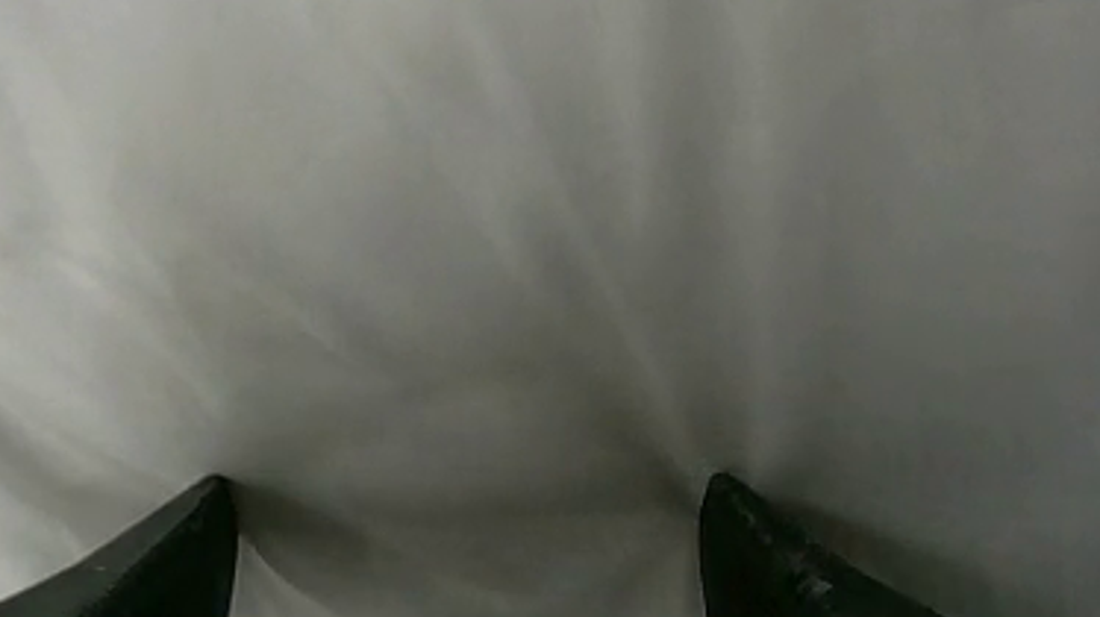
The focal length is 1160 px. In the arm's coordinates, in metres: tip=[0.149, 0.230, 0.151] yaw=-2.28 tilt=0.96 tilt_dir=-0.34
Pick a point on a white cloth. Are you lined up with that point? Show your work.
White cloth: at (466, 89)
Where the gripper would land if it went straight down: (465, 497)
Gap right in the picture ≈ 0.009 m
Gap up in the picture ≈ 0.048 m
Picture right, in the arm's axes = (cos(yaw), sin(yaw)) = (cos(-2.28), sin(-2.28)) = (-0.651, -0.759)
Picture up, in the arm's axes = (-sin(yaw), cos(yaw)) = (0.759, -0.651)
Move = gap right × picture right + gap up × picture up = 0.009 × (-0.651, -0.759) + 0.048 × (0.759, -0.651) = (0.031, -0.038) m
Goal = tip + move = (0.149, 0.230) + (0.031, -0.038) = (0.180, 0.192) m
Length of the move = √(0.031² + (-0.038)²) = 0.049 m
Lined up (within 0.02 m)? 0.049 ≥ 0.02, so no
